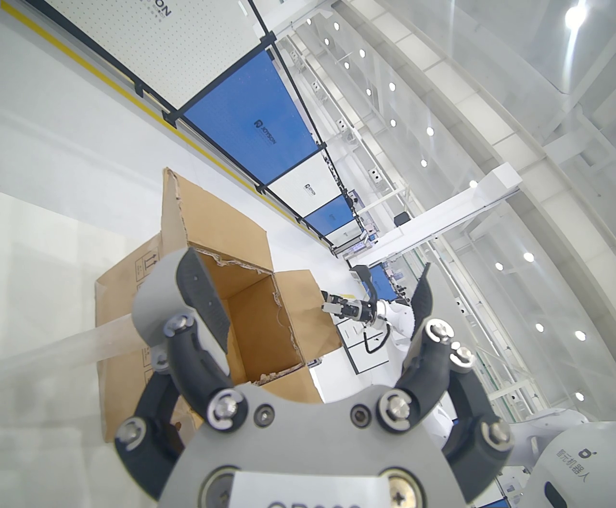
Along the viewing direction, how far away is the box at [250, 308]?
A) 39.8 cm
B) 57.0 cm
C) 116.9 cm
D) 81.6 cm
B
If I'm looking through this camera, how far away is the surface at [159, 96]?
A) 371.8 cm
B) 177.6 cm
B
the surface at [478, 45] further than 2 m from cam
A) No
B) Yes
B
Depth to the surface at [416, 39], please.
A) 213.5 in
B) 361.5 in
A
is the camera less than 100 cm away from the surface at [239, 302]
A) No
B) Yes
B
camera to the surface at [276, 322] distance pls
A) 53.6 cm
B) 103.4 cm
A
